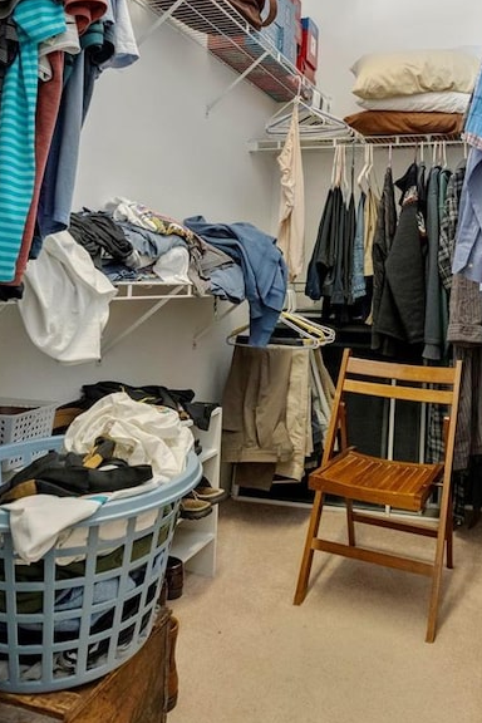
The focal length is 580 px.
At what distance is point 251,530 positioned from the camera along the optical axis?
259 centimetres

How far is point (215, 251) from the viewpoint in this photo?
200 cm

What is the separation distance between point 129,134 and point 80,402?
0.95m

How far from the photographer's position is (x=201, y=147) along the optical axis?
252 cm

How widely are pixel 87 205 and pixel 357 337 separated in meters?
1.52

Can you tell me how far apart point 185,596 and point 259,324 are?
994 mm

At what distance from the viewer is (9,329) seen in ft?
5.37

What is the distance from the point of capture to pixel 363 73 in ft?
9.16

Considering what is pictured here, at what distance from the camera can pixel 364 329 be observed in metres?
2.86

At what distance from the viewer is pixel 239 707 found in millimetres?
1503

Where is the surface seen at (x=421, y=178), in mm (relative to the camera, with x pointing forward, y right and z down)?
(2677, 857, -867)

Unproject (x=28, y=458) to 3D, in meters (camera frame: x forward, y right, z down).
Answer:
(1.37, -0.48, 0.22)

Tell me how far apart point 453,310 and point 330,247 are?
2.36 feet

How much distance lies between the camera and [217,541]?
2.38 m

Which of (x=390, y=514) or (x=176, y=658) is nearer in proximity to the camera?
(x=176, y=658)

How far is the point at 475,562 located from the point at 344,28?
2.90m

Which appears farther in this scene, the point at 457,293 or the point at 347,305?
the point at 347,305

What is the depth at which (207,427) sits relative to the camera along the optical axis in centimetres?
212

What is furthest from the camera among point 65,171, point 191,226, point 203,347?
point 203,347

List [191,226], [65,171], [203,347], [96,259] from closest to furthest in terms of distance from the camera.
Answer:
[65,171] < [96,259] < [191,226] < [203,347]

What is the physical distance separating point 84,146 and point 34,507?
129 centimetres

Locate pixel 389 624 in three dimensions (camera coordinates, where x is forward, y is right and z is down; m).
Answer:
(1.87, 0.48, 0.85)

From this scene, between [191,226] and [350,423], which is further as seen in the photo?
[350,423]
